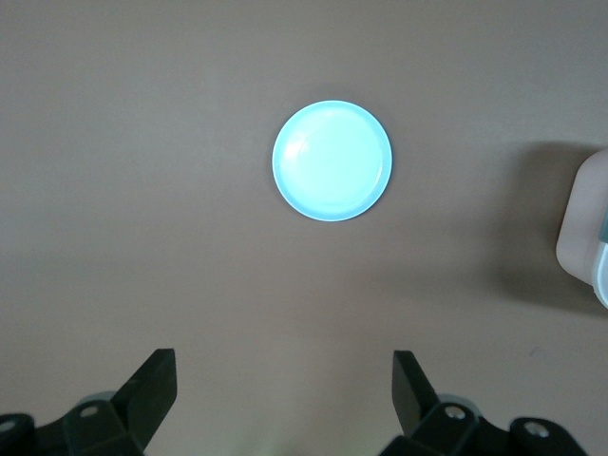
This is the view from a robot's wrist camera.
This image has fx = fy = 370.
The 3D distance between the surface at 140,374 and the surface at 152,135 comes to 56.6 centimetres.
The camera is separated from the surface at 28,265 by 67.0 centimetres.
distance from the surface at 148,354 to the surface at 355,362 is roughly 37.9 centimetres
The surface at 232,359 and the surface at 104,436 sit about 60.2 centimetres from each other.
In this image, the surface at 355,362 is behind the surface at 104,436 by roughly 54.8 centimetres.
